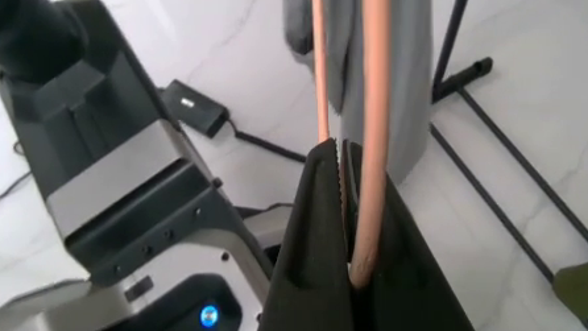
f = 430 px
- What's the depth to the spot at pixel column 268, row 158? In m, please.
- Around 1.211 metres.
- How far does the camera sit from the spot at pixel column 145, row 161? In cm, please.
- Estimated at 41.2 centimetres.
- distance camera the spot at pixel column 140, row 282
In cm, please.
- The spot at pixel column 140, row 282 sits about 38.9 centimetres away.
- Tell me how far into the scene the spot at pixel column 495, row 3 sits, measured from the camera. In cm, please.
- 134.2 centimetres, roughly.
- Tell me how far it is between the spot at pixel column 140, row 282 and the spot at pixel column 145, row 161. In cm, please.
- Looks like 11.3 centimetres.
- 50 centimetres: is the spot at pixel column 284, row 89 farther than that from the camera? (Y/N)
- Y
